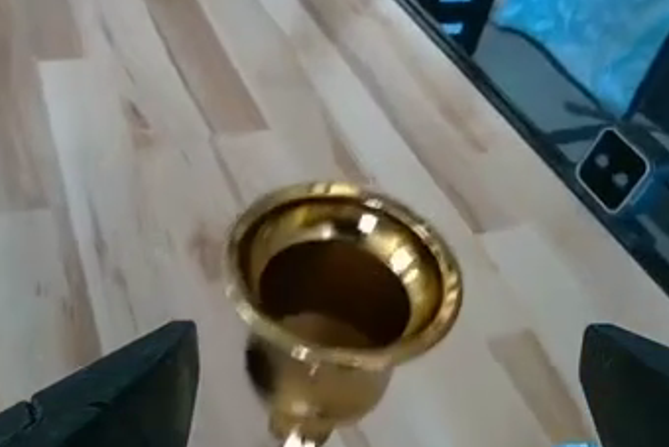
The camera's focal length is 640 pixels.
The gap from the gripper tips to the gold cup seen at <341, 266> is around 1.0 inches.
